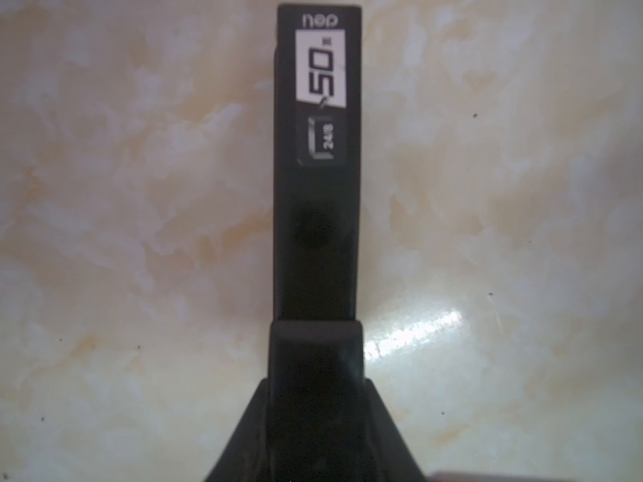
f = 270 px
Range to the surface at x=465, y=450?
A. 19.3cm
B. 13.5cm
B
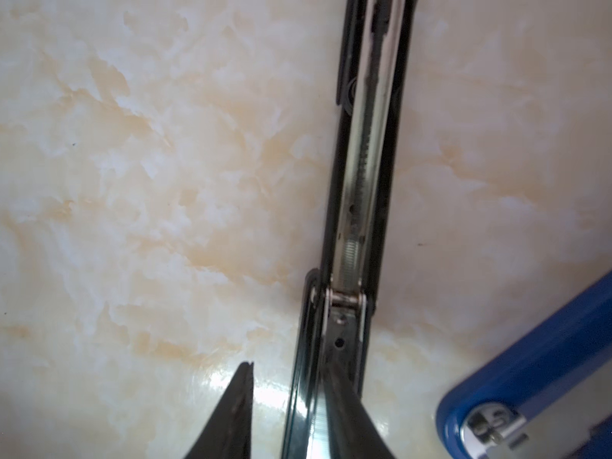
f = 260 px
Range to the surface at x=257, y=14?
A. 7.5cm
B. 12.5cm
B
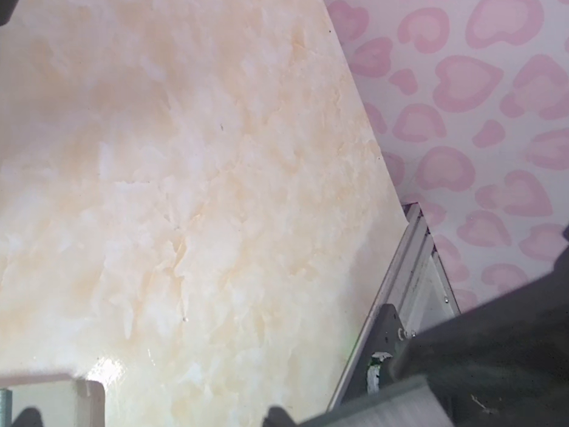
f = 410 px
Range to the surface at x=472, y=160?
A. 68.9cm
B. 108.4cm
A
